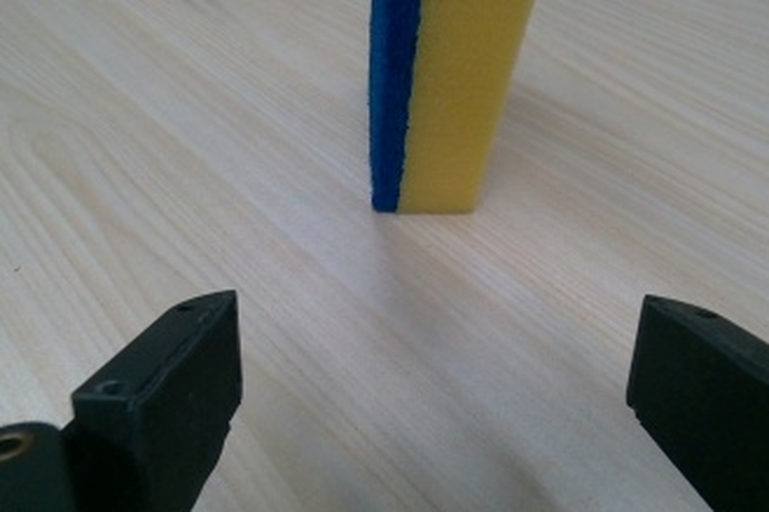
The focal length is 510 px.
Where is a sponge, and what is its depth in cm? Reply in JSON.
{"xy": [445, 40], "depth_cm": 11.7}
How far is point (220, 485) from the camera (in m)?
0.123
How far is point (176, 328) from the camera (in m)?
0.079
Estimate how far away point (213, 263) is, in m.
0.157
